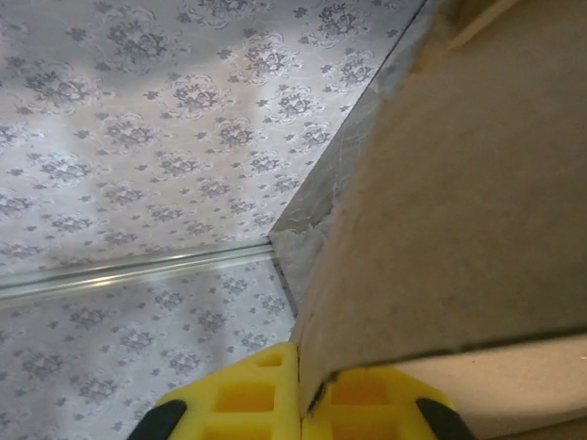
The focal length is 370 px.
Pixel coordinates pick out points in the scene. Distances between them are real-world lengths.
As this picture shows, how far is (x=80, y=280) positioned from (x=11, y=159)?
10.95 inches

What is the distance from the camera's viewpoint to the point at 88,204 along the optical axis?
0.490m

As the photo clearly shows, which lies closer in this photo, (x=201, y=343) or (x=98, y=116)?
(x=98, y=116)

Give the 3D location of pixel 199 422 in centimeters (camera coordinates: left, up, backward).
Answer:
(1.5, -3.3, -5.9)

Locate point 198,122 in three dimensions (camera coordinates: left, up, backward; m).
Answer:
(0.113, 0.117, -0.439)

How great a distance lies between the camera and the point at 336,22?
0.390m

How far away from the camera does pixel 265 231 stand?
2.503 ft

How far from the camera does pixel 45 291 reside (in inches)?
22.85

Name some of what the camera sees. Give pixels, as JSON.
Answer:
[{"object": "cardboard panel", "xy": [465, 203]}]

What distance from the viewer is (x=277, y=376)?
0.239 feet

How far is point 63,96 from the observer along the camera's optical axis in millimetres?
346

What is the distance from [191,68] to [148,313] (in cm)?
43.7

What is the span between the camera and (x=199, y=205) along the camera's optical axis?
1.945ft

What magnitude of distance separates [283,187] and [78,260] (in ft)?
1.162

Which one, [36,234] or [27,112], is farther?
[36,234]

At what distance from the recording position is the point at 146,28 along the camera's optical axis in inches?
12.68

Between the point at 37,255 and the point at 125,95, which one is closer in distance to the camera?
the point at 125,95

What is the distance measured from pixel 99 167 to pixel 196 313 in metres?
0.333
